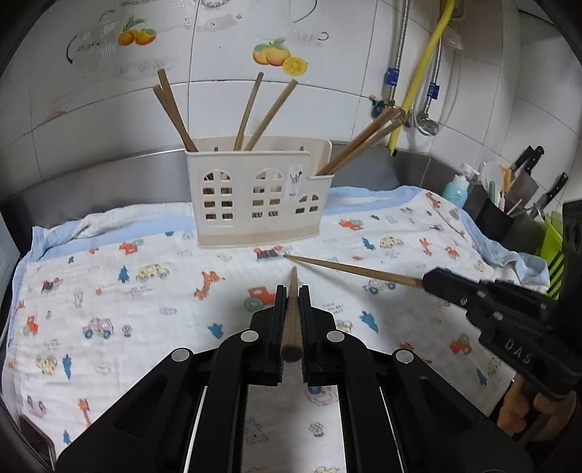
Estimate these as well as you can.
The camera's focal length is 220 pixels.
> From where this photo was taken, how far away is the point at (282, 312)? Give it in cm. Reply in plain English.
The distance between the lens and the point at (282, 312) is 9.8 cm.
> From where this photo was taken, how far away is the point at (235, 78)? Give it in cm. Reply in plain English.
The distance between the lens and the point at (235, 78) is 28.9 cm.
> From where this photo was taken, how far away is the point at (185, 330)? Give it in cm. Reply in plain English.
The distance between the lens and the point at (185, 330) is 20.6 cm.
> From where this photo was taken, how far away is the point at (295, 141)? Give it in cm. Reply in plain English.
The distance between the lens and the point at (295, 141) is 30.6 cm.
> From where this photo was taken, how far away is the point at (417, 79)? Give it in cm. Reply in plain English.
The distance between the lens and the point at (417, 79) is 35.7 cm.
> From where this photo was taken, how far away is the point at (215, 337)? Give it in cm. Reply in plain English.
The distance between the lens and the point at (215, 337) is 20.8 cm.
